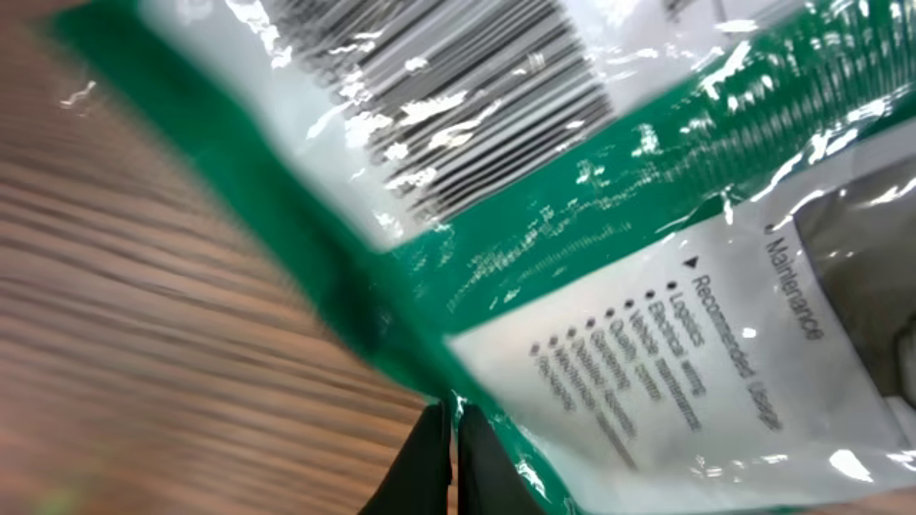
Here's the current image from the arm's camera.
To get my fingers lined up with the packet at (606,258), which way and how far do I move sideways? Measure in centimeters. Tell me briefly.
Answer: Probably 3.4 cm to the right.
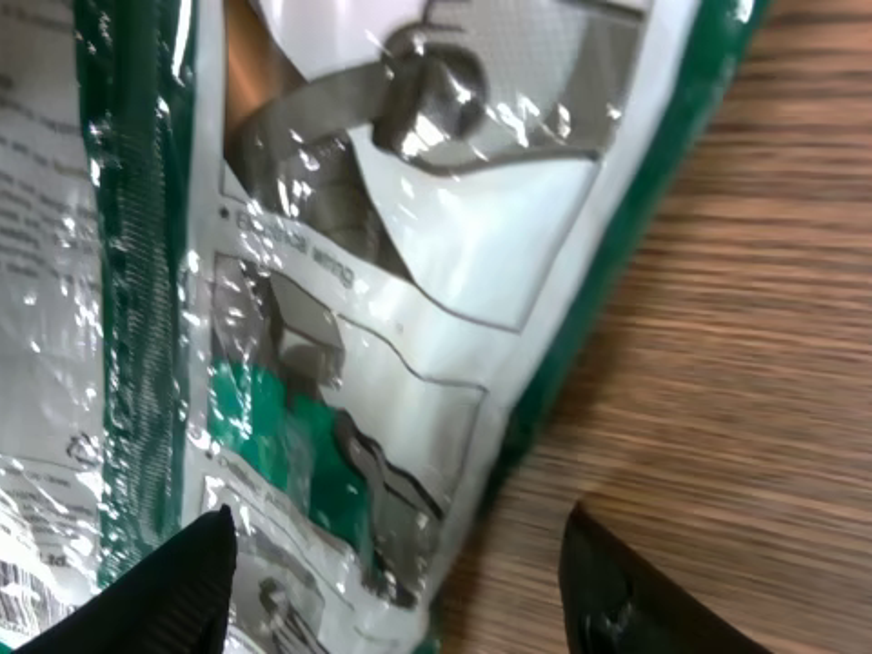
To get my fingers lined up with the barcode at (26,609), which way and how far do I move sideways? Measure in centimeters. Tell me briefly.
Answer: Probably 9.5 cm to the left.
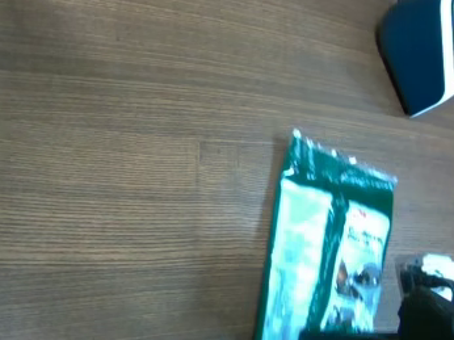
To get my fingers lined up with the green pack at (333,201), which way and how far do I move sideways? Measure in centimeters. Tell me briefly.
Answer: Probably 14.2 cm to the right.
